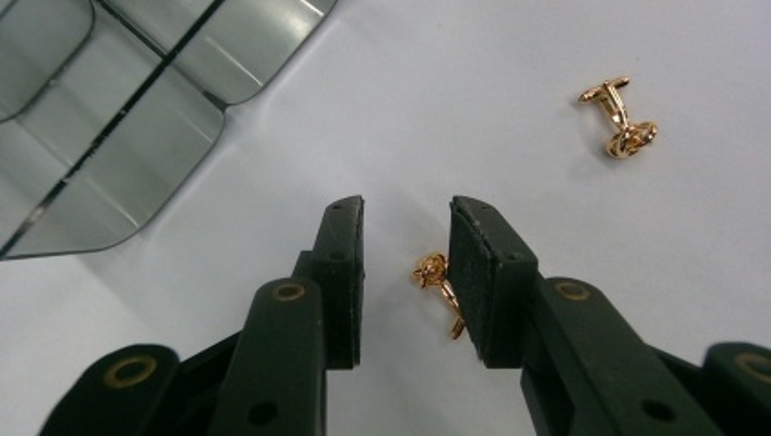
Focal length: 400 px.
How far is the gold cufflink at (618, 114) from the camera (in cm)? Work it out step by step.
Physical span ≈ 2.4 cm
Opposite edges: (602, 85), (638, 150)
Apparent span = √((638 - 602)² + (150 - 85)²) = 74 px
Depth = focal length · physical span / apparent span = 400 · 2.4 / 74 = 13.0 cm
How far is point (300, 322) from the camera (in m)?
0.062
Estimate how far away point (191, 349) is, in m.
0.132
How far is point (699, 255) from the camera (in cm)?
12.7
